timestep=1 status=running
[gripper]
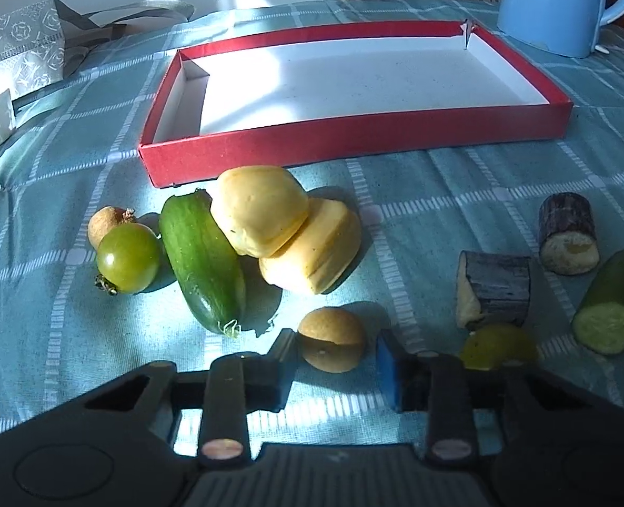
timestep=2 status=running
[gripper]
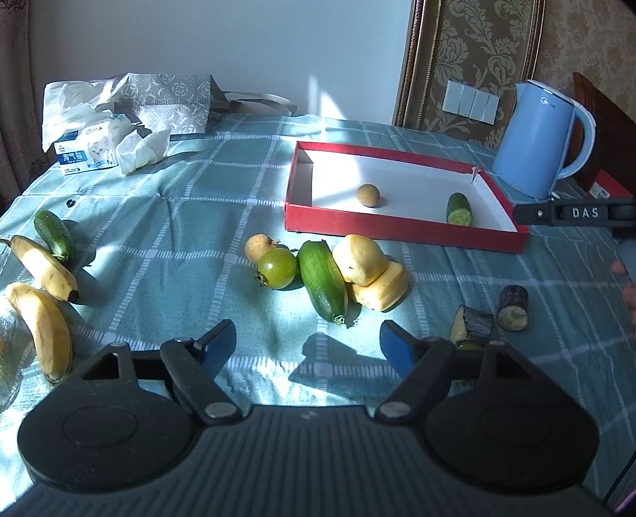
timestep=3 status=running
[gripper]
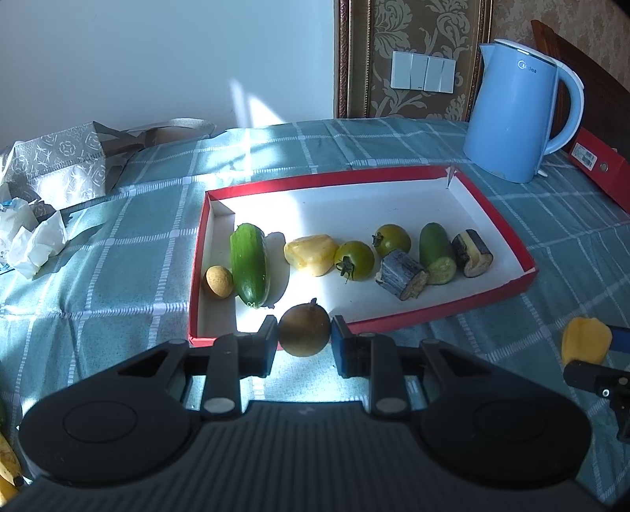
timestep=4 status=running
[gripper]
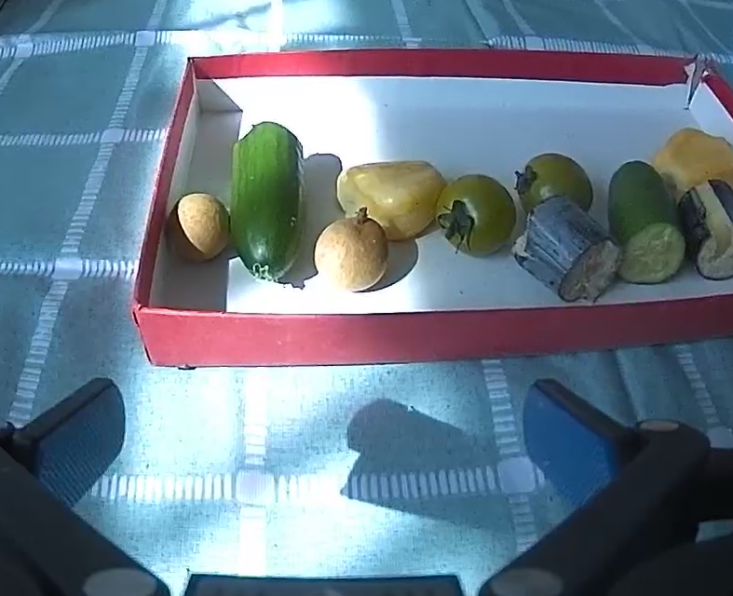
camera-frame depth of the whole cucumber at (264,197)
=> In camera coordinates, the whole cucumber at (264,197) has a depth of 11.0 in.
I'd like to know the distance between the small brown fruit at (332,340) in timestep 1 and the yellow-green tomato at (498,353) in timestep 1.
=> Straight-line distance, the small brown fruit at (332,340) in timestep 1 to the yellow-green tomato at (498,353) in timestep 1: 2.5 in.
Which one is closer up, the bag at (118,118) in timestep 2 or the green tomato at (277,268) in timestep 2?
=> Of the bag at (118,118) in timestep 2 and the green tomato at (277,268) in timestep 2, nearest the camera position is the green tomato.
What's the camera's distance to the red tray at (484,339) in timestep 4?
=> Along the camera's viewing axis, the red tray at (484,339) in timestep 4 is 10.0 in out.
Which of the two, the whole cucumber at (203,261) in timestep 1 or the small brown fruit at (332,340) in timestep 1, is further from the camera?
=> Of the pair the whole cucumber at (203,261) in timestep 1 and the small brown fruit at (332,340) in timestep 1, the one farther out is the whole cucumber.
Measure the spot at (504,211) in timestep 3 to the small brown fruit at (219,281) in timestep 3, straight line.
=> Taking depth into account, the spot at (504,211) in timestep 3 and the small brown fruit at (219,281) in timestep 3 are 14.5 in apart.
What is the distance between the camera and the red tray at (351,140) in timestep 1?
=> The depth at the red tray at (351,140) in timestep 1 is 9.3 in.
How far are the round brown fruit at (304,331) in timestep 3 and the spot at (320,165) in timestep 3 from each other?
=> Measured point to point, the round brown fruit at (304,331) in timestep 3 and the spot at (320,165) in timestep 3 are 12.4 in apart.
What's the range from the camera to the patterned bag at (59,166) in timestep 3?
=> Relative to the camera, the patterned bag at (59,166) in timestep 3 sits at a depth of 12.7 in.
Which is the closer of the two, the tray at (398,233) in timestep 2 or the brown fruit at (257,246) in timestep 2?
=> Comparing the tray at (398,233) in timestep 2 and the brown fruit at (257,246) in timestep 2, the smaller distance from the camera belongs to the brown fruit.
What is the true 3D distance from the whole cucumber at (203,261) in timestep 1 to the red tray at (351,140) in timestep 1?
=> The distance from the whole cucumber at (203,261) in timestep 1 to the red tray at (351,140) in timestep 1 is 4.9 in.
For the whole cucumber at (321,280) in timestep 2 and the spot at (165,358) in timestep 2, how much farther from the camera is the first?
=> The whole cucumber at (321,280) in timestep 2 sits deeper in the scene than the spot at (165,358) in timestep 2, by 6.0 in.
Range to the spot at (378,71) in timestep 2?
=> Along the camera's viewing axis, the spot at (378,71) in timestep 2 is 26.5 in out.
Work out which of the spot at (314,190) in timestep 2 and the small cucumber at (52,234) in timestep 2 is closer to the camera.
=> Between the small cucumber at (52,234) in timestep 2 and the spot at (314,190) in timestep 2, the nearer to the camera turns out to be the small cucumber at (52,234) in timestep 2.
